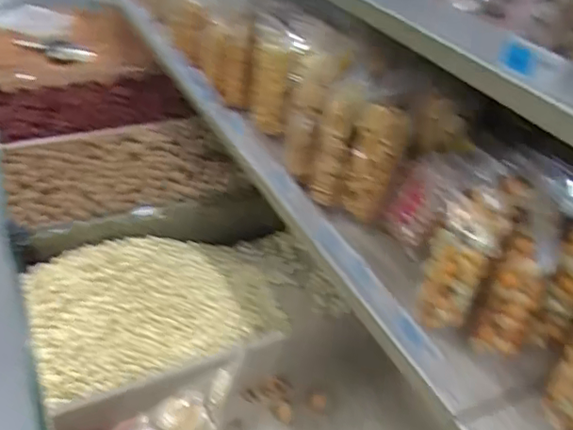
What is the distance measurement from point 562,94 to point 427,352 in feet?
1.058

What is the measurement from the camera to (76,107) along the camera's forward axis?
1.465 meters

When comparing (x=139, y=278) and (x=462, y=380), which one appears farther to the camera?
(x=139, y=278)

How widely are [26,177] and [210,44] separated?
49.0 cm

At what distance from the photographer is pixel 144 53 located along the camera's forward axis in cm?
184.0

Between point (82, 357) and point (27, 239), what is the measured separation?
28.9 cm

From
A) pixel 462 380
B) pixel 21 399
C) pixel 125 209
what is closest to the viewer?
pixel 462 380

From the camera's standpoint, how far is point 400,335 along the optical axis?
68.9 centimetres

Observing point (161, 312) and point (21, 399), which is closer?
point (161, 312)

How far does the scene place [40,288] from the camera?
101.2 centimetres

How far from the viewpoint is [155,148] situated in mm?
1334

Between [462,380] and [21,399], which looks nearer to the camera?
[462,380]

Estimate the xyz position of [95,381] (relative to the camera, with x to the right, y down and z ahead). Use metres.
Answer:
(-0.294, 0.256, 0.875)

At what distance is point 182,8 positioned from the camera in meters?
1.302

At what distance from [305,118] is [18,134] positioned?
87.1 centimetres

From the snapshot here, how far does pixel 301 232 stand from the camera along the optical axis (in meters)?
0.847

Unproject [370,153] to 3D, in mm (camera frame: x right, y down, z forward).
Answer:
(116, -85, 783)

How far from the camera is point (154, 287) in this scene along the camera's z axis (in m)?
1.057

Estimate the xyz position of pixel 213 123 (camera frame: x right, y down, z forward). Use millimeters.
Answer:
(-142, -178, 1100)

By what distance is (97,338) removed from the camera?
0.943 meters

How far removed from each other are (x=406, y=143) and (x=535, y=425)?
411mm

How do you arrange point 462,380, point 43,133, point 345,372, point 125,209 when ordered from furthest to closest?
point 43,133 → point 125,209 → point 345,372 → point 462,380

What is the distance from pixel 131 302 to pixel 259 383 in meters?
0.281
